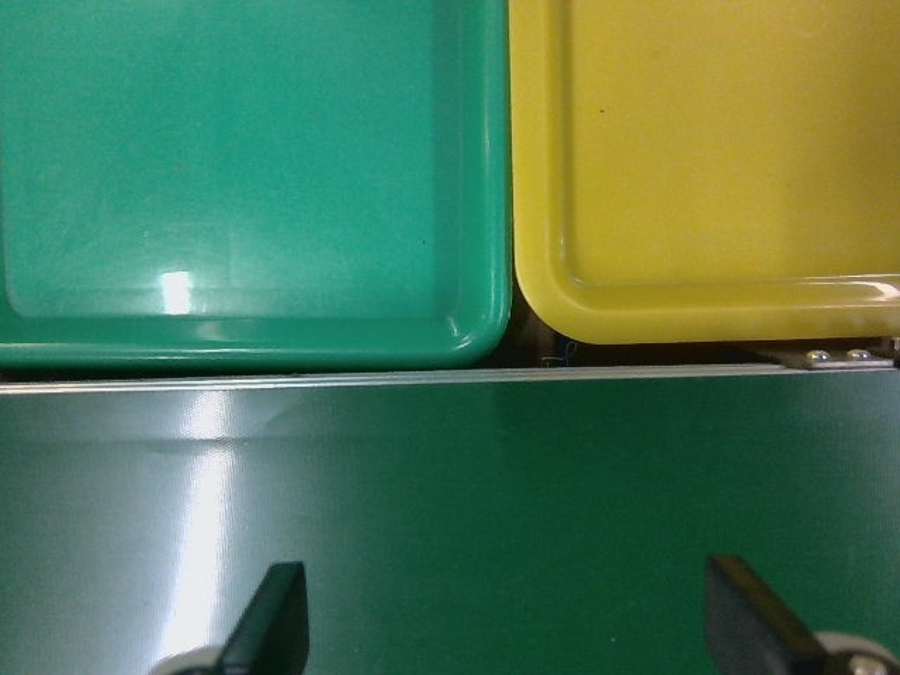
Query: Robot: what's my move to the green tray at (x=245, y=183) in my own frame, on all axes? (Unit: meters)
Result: 0.105 left, 0.111 up, 0.147 forward
